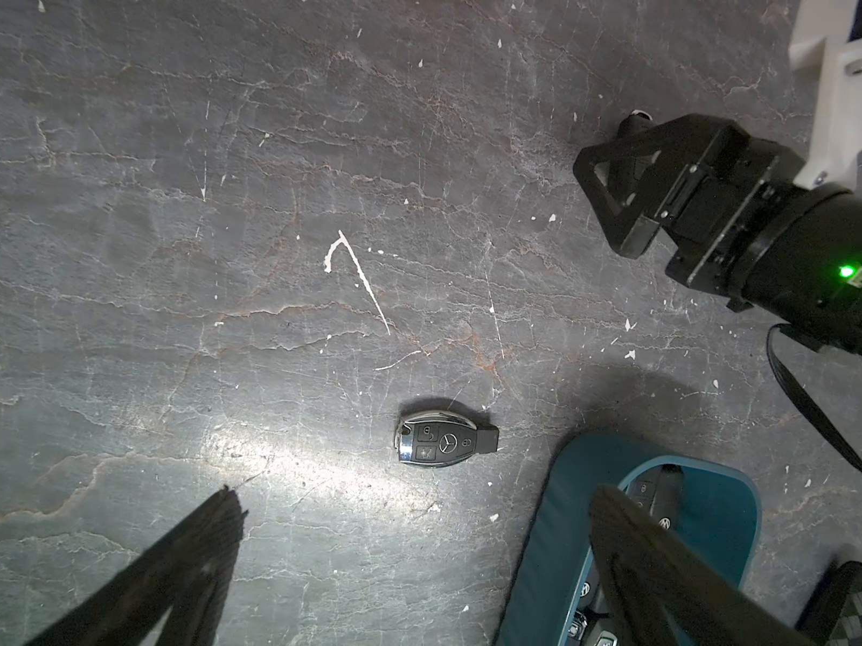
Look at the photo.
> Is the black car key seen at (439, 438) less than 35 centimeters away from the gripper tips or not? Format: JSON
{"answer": true}
